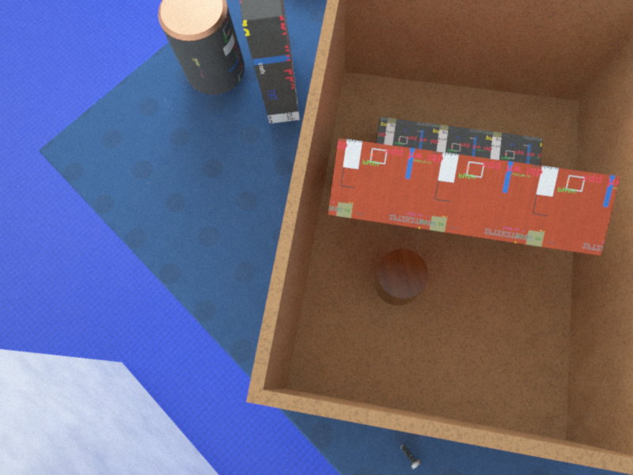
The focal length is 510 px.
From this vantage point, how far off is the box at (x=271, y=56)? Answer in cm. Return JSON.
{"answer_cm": 49.2}
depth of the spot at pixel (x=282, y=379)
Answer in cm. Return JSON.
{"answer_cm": 47.0}
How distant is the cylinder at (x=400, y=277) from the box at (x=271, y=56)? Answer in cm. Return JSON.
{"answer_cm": 24.9}
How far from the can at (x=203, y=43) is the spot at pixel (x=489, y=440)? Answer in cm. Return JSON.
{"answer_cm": 45.6}
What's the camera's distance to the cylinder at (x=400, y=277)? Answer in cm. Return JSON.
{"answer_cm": 50.2}
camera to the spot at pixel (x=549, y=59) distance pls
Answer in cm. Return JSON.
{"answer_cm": 54.1}
